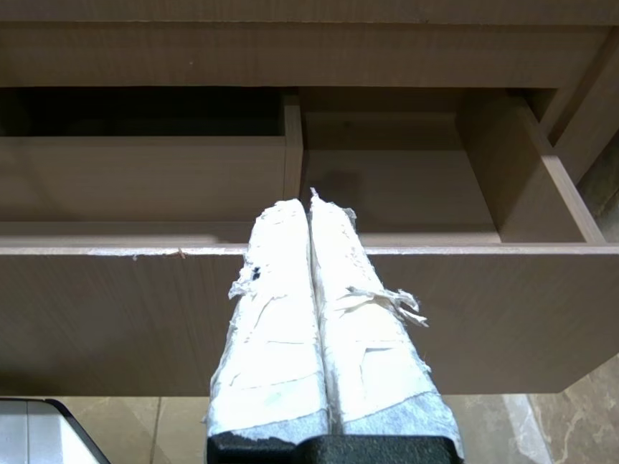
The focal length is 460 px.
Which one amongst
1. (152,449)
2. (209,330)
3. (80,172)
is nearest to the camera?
(209,330)

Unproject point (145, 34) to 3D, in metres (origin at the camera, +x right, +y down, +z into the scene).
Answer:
(-0.150, -0.181, 0.414)

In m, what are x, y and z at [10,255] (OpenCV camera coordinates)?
(-0.190, 0.015, 0.275)

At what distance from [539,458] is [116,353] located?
642 millimetres

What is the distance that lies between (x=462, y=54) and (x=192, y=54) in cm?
26.0

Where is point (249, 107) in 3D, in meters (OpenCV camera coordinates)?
(-0.088, -0.181, 0.668)

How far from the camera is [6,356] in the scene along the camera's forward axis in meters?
0.377

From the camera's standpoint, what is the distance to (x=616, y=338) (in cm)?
41.3

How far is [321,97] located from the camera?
2.203ft

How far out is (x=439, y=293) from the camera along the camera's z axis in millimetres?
333

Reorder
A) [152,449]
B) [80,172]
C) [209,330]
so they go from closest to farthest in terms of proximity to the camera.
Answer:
[209,330] → [80,172] → [152,449]

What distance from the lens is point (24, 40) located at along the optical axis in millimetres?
408

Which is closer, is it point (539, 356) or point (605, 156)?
point (539, 356)

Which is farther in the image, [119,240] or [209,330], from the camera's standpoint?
[119,240]

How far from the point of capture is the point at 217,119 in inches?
26.33

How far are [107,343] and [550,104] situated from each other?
1.677 ft

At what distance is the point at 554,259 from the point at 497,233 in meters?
0.278

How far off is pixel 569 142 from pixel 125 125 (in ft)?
1.861

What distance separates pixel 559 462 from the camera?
0.677 m

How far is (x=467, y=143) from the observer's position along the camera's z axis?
2.186 feet

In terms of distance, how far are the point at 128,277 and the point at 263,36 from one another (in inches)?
10.23

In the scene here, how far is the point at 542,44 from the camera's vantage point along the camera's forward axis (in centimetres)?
46.2

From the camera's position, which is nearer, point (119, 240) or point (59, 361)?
point (59, 361)
